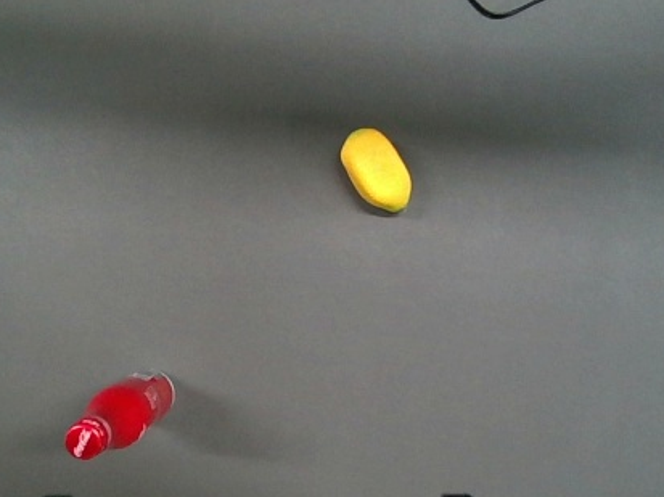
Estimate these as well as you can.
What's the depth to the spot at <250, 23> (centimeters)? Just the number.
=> 62.7
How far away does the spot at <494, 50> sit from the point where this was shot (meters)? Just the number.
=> 0.639
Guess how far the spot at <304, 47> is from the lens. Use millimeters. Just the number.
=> 630
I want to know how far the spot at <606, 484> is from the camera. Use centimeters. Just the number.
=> 64.4
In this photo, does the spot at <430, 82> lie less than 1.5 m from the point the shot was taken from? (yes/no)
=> yes
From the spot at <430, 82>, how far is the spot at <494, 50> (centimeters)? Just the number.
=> 6.8
